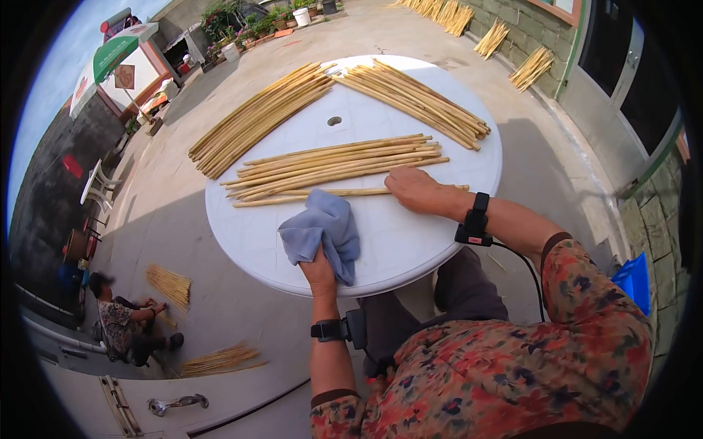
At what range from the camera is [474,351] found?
8.29 inches

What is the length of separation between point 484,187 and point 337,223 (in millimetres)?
322

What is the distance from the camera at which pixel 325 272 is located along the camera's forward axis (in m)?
0.365

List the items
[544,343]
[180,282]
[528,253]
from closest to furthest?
[544,343] < [528,253] < [180,282]

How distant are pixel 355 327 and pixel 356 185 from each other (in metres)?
0.289

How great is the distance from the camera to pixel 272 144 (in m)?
0.605

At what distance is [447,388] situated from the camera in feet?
0.584

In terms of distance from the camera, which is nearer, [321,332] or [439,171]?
[321,332]

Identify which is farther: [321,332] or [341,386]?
[321,332]

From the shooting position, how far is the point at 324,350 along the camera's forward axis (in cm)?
31.1

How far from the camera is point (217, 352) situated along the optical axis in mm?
1048

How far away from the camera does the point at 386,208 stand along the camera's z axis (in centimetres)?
45.5

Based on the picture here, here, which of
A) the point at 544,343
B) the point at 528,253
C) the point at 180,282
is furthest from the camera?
the point at 180,282

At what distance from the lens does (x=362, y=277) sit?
0.409 meters

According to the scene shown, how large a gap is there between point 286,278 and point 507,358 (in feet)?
1.367

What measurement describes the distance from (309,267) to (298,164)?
10.56 inches

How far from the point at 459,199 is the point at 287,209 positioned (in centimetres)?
35.6

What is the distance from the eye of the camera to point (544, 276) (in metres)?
0.207

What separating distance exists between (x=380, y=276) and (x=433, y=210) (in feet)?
0.501

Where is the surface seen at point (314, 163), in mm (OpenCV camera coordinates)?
(-87, -126, 512)

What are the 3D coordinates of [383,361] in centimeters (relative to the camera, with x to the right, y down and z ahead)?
(7.0, 31.7, 42.0)

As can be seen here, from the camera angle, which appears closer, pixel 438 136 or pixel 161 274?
pixel 438 136

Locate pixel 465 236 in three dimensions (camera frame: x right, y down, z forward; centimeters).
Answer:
(20.1, 3.4, 36.4)
